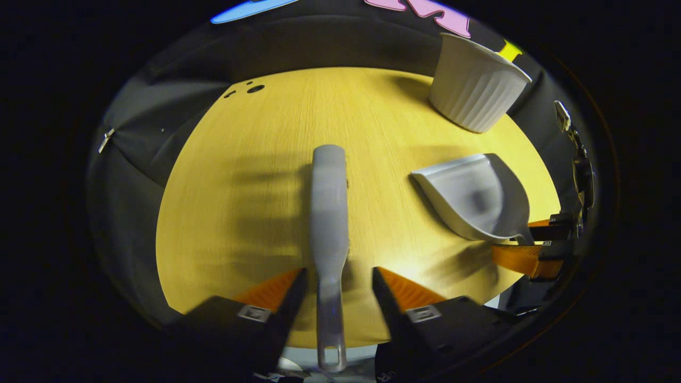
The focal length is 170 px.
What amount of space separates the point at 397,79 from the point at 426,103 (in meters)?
0.150

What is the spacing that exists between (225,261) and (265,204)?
11.2 cm

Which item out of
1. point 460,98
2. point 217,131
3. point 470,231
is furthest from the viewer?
point 217,131

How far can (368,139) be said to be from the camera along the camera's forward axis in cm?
26.1

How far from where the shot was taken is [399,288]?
0.095m

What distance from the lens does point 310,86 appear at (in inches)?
13.44

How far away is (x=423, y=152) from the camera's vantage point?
252mm

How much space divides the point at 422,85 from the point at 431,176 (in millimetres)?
393

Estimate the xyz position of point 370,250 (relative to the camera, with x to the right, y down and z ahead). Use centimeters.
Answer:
(3.6, 7.6, 19.1)

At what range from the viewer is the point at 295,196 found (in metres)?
0.219

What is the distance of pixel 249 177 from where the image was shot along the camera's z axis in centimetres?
23.2

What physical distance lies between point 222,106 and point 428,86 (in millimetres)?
606

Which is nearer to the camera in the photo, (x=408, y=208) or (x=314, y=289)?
(x=314, y=289)

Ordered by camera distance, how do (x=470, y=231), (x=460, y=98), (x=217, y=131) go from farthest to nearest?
(x=217, y=131), (x=460, y=98), (x=470, y=231)

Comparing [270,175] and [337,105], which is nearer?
[270,175]

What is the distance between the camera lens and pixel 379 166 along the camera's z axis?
0.784ft

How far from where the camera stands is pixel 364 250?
0.191m

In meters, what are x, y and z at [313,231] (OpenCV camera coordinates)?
(-0.023, 0.036, 0.143)

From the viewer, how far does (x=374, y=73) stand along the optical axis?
1.264 feet

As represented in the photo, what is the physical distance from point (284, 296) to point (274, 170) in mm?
200

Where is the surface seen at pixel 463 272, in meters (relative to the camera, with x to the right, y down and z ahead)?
(0.176, 0.125, 0.169)

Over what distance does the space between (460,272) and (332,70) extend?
63.0cm

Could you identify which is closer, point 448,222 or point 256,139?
point 448,222
